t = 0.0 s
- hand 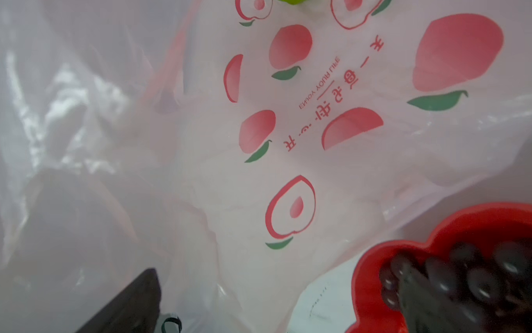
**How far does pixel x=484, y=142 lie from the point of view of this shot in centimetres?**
17.8 cm

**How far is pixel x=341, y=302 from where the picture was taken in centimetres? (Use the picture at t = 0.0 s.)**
28.7 cm

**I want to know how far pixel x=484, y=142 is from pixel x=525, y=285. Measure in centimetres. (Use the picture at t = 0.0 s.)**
8.7 cm

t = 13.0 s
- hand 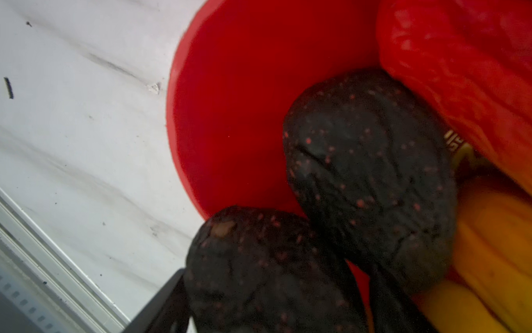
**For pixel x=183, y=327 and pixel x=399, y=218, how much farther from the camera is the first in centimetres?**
2.2 cm

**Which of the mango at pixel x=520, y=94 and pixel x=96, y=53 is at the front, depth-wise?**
the mango at pixel x=520, y=94

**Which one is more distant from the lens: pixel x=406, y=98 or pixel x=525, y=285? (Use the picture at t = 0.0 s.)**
pixel x=406, y=98

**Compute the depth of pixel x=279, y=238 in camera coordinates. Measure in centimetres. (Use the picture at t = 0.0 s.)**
35.0 cm

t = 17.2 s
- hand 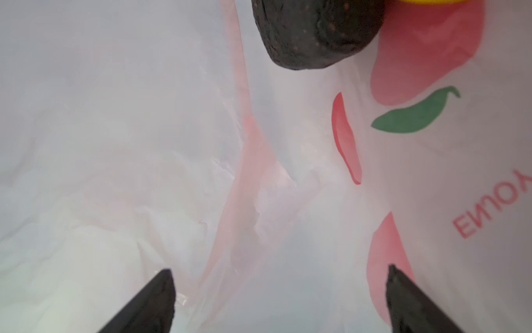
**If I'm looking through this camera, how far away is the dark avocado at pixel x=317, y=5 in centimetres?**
10.0 cm

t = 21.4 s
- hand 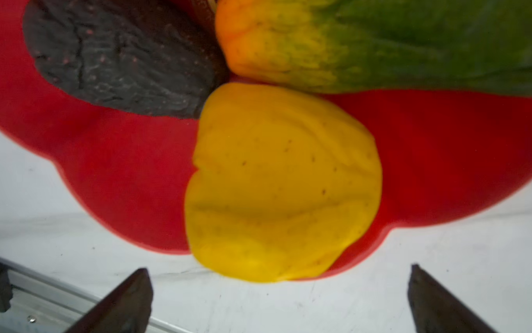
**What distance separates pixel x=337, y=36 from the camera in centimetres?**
7.3 cm

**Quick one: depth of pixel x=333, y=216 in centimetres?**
7.7 cm

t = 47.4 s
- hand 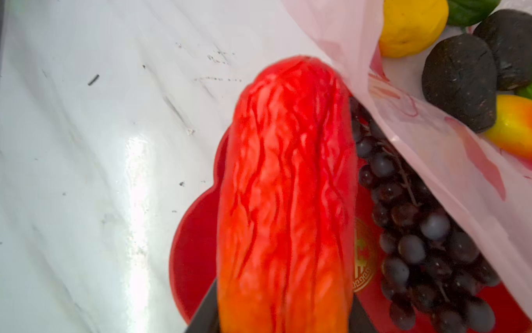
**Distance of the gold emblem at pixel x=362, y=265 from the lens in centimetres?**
22.7 cm

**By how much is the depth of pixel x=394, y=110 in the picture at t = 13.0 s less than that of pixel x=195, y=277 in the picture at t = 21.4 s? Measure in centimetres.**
16.9 cm

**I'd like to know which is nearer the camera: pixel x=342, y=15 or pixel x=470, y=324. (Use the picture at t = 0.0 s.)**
pixel x=470, y=324

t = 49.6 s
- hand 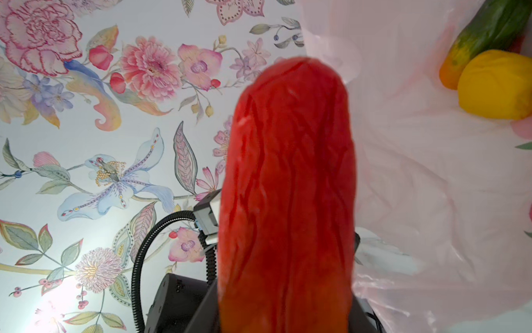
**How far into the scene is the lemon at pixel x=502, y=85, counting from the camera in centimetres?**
24.2 cm

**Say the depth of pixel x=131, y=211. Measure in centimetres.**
64.1 cm

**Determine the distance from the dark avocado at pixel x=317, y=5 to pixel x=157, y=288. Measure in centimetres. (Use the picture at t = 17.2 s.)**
11.2 cm

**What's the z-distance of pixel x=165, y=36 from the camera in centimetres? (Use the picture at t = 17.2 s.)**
36.5 cm

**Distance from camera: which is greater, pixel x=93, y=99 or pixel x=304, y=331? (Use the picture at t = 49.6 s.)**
pixel x=93, y=99

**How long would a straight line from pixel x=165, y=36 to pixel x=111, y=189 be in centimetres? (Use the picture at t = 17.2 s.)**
24.6 cm

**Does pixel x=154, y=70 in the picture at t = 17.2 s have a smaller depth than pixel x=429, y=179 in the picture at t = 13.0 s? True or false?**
false

